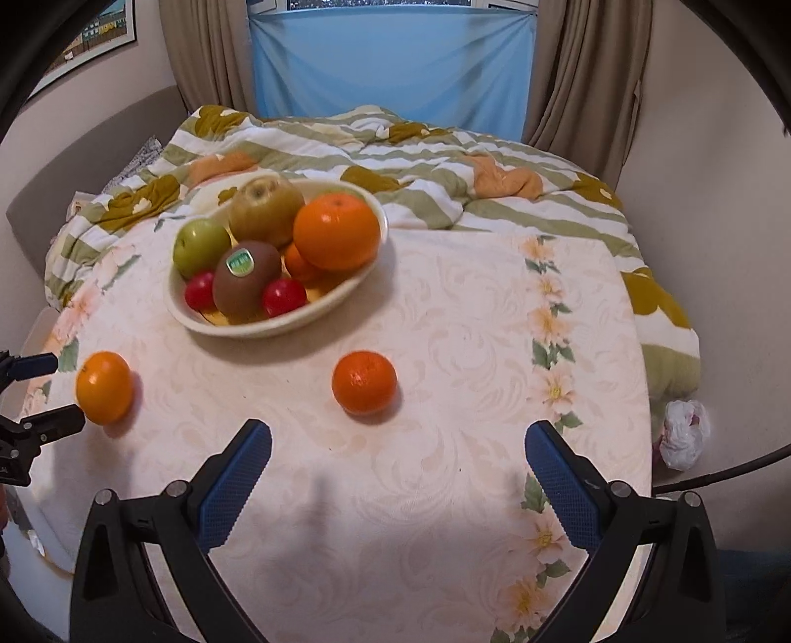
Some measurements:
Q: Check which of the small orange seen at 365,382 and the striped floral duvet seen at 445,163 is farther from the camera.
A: striped floral duvet
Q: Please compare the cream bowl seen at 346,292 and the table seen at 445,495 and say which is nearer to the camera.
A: table
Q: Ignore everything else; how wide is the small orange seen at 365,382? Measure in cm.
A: 3.7
